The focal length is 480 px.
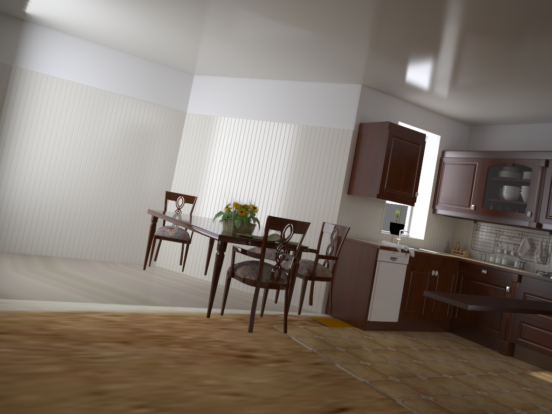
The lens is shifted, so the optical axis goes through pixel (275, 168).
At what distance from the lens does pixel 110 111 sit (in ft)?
18.2

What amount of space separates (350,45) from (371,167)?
136cm

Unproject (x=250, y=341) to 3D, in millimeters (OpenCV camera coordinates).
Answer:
(-185, 1271, 3508)

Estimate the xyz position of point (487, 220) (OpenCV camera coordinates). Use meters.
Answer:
(2.28, 0.56, 5.16)

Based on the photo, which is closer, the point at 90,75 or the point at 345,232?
the point at 345,232

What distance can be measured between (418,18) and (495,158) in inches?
101

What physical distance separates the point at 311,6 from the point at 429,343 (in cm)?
323

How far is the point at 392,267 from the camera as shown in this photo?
4631mm

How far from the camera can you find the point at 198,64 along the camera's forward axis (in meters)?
5.57

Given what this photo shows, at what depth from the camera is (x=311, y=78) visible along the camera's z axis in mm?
5260

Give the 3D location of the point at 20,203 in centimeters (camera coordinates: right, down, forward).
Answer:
(-274, 37, 510)

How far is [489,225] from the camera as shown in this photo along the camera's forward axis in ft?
18.4

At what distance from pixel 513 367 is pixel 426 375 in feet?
4.05

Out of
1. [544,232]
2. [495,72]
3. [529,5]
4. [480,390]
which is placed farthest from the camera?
[544,232]

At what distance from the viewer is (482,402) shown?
310 centimetres

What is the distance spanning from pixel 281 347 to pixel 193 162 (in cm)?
296

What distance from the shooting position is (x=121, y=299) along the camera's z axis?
399 cm

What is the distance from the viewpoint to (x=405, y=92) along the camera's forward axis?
16.7 feet

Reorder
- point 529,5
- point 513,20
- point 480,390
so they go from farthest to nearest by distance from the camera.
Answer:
point 480,390
point 513,20
point 529,5

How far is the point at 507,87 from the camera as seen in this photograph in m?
4.34

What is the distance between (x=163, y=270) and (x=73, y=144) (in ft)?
5.88

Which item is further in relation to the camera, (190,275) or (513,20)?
(190,275)

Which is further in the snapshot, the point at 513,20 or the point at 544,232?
the point at 544,232
